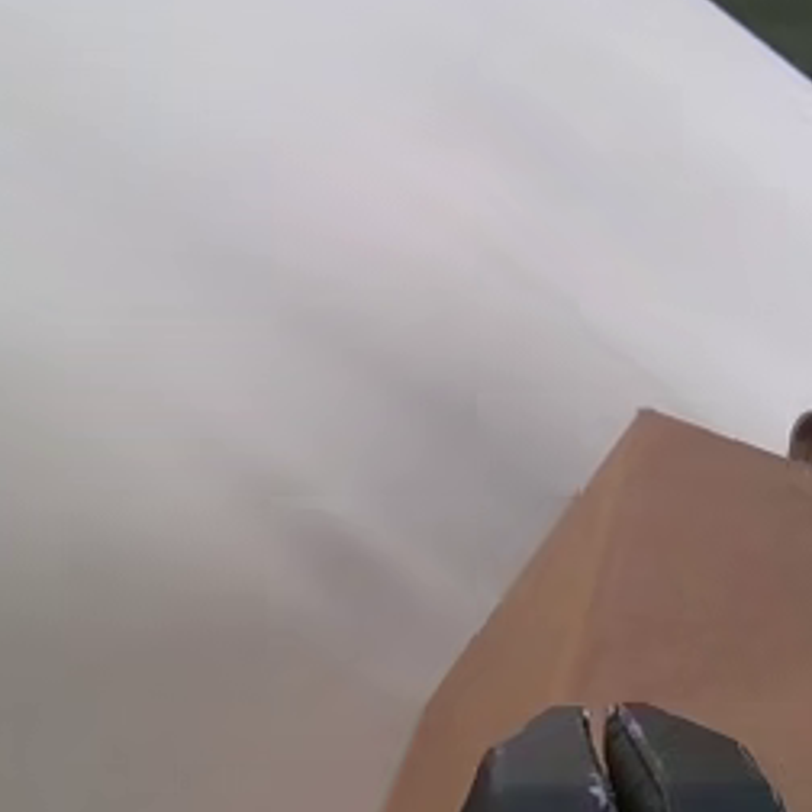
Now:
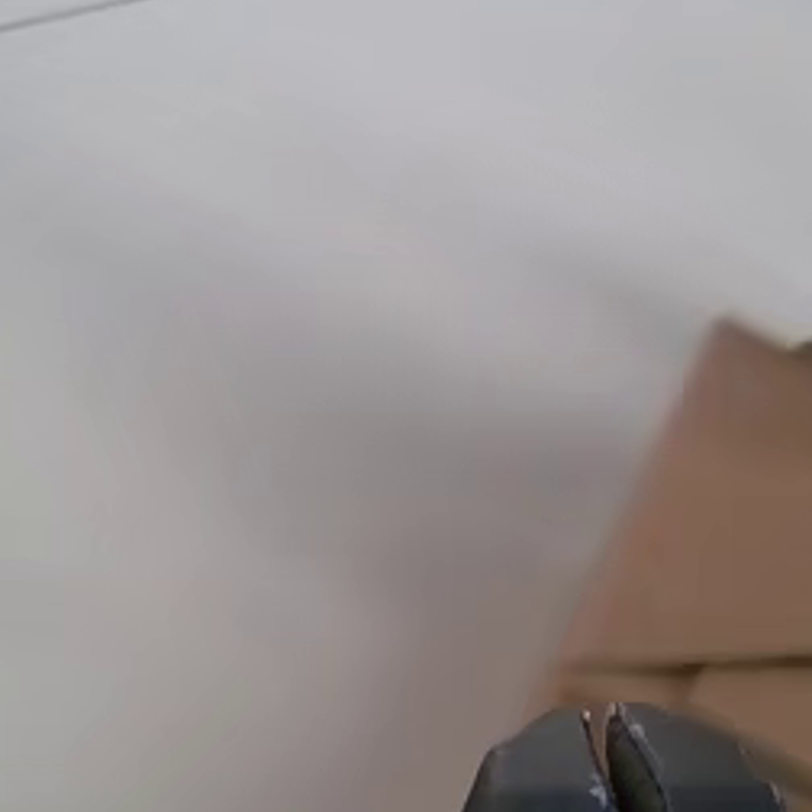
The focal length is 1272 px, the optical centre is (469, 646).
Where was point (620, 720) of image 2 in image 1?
on the gripper
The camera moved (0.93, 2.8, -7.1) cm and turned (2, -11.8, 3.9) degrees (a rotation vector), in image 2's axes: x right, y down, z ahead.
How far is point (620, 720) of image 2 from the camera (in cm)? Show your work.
Match in image 1: it moves with the camera, so can't triangulate
Estimated depth ≈ 9.0 cm
